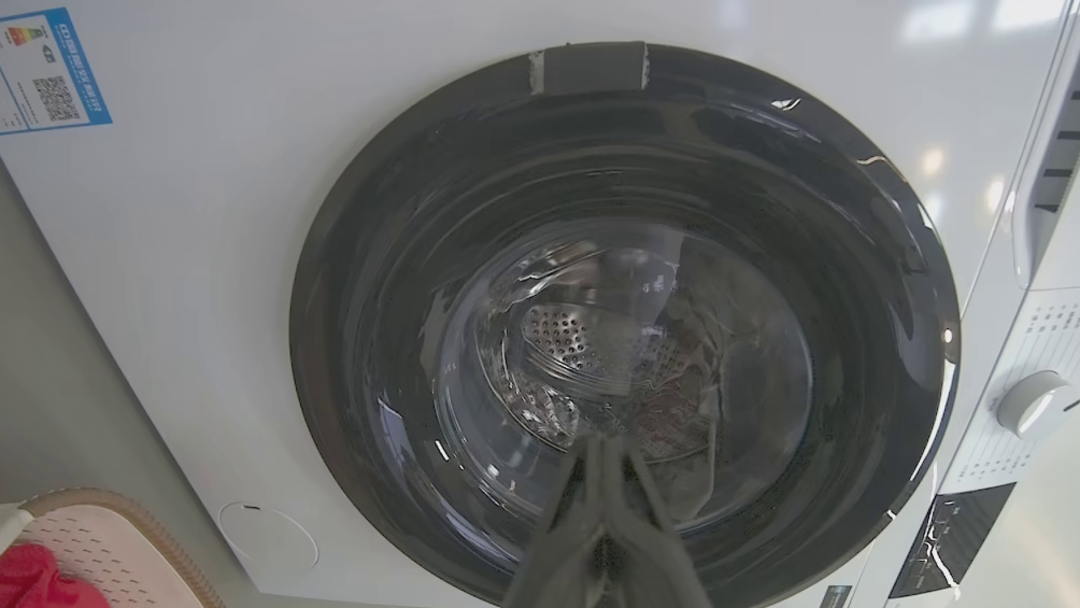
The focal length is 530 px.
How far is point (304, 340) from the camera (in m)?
0.36
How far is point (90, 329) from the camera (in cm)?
42.7
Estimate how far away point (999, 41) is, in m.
0.25
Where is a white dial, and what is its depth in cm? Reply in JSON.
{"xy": [1038, 401], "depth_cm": 34.9}
